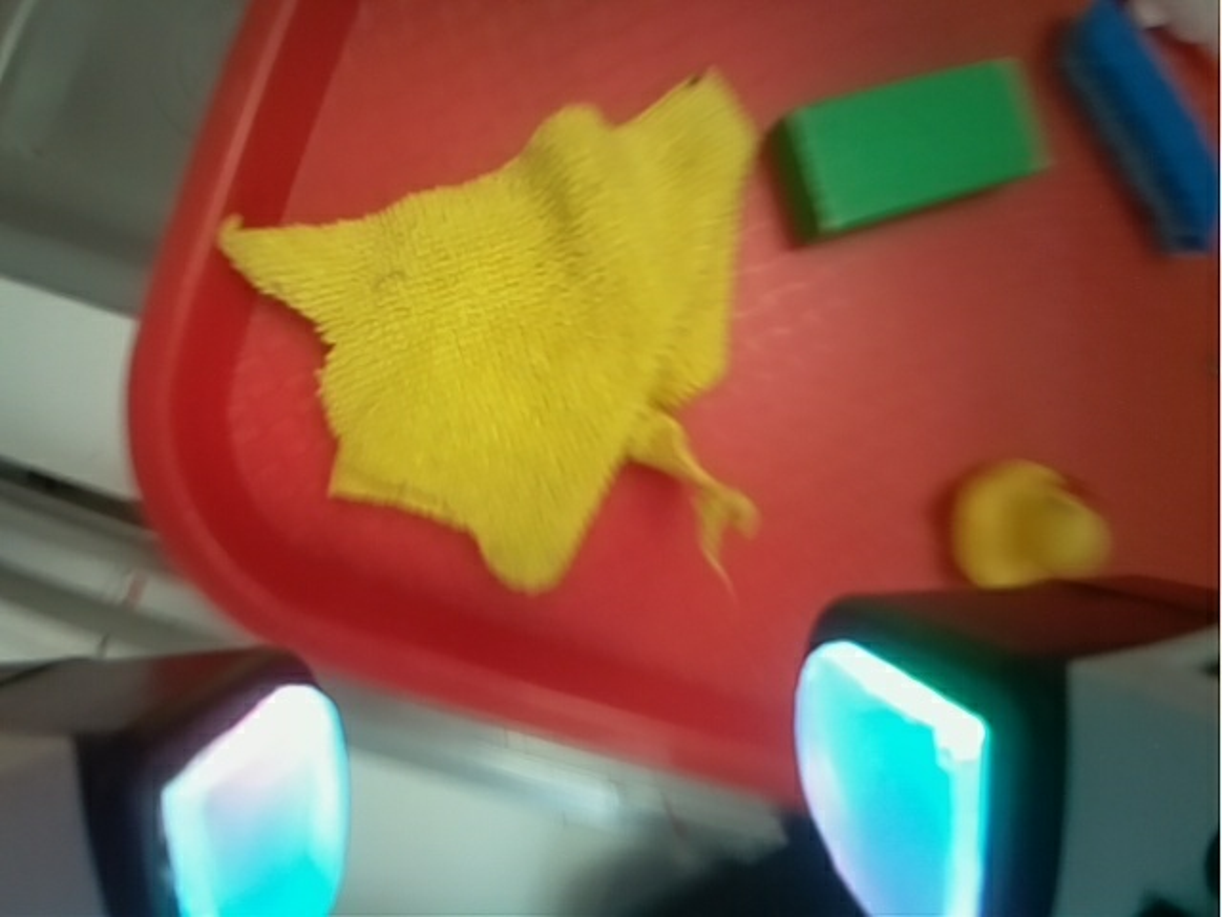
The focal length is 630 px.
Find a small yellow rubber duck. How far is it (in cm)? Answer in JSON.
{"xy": [1028, 522], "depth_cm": 13.9}
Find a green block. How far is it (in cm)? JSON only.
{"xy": [913, 149], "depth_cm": 13.4}
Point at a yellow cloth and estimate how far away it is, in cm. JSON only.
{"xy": [508, 354], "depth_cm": 12.3}
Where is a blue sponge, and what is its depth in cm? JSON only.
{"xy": [1146, 117], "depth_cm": 14.1}
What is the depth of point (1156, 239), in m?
0.157
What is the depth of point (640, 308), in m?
0.117
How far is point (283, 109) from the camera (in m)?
0.129
